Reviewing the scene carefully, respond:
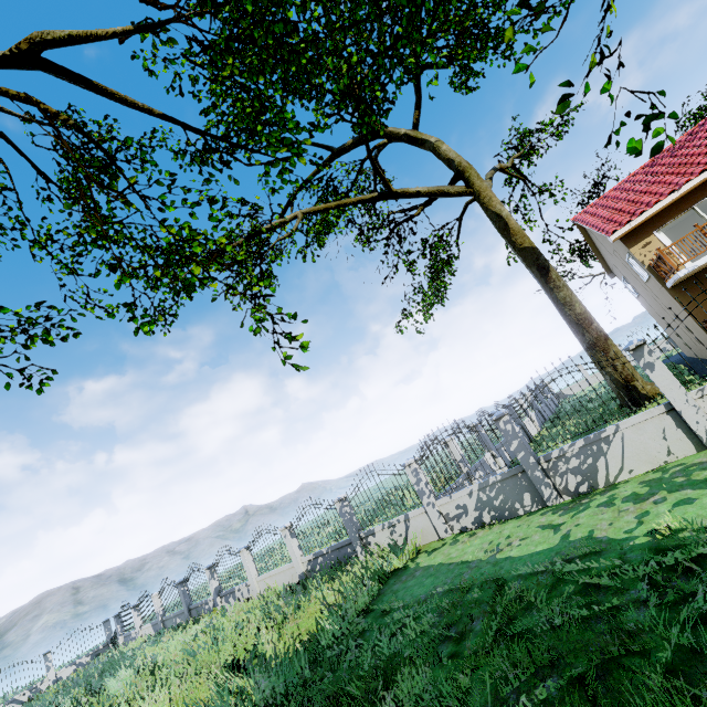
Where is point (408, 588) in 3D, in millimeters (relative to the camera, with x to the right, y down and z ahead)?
(1192, 5118, 7707)

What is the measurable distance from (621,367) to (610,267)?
1281 centimetres

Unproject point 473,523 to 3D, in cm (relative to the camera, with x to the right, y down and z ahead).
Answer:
(326, 461, 962)

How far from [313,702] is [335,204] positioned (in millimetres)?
18704

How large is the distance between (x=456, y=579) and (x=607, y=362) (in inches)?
478

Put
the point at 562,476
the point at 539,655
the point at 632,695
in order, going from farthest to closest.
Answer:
the point at 562,476 > the point at 539,655 > the point at 632,695

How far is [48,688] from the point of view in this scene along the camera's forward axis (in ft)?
70.4

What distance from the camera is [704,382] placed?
39.9ft

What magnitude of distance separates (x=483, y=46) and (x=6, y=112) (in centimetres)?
2068

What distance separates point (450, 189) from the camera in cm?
1755

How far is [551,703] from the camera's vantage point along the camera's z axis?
3172mm

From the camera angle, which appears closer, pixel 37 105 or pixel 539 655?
pixel 539 655

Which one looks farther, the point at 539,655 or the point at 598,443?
the point at 598,443

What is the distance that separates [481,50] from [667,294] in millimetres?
14315

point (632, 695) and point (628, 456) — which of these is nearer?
point (632, 695)

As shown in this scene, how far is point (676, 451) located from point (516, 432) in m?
2.99

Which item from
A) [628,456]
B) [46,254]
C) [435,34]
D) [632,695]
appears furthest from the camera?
[435,34]

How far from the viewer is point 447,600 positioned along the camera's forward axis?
6000 millimetres

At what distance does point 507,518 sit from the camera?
29.9ft

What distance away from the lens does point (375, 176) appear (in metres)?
28.4

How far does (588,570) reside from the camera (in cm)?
485

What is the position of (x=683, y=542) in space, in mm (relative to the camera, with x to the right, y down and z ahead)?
(4066, 2336, 4359)

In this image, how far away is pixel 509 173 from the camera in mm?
22016
